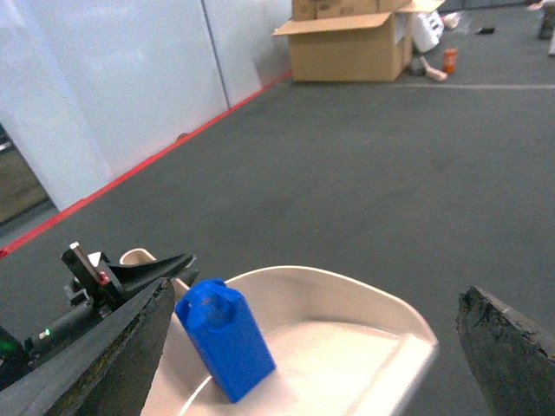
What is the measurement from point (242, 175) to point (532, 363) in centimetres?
92.4

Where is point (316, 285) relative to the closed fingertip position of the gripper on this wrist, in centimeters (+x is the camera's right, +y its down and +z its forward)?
(2.0, 3.9, 20.9)

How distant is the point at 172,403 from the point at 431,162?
78.3cm

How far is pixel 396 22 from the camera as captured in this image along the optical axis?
4.275 ft

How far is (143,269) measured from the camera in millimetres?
340

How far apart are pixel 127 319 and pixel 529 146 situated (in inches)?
39.00

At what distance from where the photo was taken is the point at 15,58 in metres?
0.83

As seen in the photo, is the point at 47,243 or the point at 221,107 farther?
the point at 221,107

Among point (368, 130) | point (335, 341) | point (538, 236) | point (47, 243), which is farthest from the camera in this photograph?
point (368, 130)

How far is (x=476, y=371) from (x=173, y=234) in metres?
0.76

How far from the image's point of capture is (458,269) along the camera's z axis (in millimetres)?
559

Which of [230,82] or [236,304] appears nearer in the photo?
[236,304]

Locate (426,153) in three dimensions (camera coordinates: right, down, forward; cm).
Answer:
(36.2, -16.0, 88.6)

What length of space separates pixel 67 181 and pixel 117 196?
13.4 cm

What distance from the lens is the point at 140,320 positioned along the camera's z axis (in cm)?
8.2

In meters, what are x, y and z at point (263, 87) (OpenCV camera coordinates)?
(-0.103, -0.626, 1.690)

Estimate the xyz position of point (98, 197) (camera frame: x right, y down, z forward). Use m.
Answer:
(-0.528, -0.055, 0.984)

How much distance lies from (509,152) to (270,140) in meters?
0.67

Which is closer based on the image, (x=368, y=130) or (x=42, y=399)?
(x=42, y=399)

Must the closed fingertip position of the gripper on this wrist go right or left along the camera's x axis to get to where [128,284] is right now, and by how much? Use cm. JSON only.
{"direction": "left", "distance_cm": 15.3}

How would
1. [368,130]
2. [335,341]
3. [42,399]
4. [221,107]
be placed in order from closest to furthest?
[42,399] < [335,341] < [368,130] < [221,107]

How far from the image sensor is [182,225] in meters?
0.81

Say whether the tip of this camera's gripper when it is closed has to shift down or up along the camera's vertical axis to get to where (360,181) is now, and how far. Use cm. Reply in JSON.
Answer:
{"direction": "up", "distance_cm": 10.6}

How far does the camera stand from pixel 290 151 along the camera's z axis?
1039 millimetres

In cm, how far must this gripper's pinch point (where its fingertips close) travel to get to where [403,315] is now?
19.2

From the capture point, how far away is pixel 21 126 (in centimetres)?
78.8

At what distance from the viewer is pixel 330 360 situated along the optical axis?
283mm
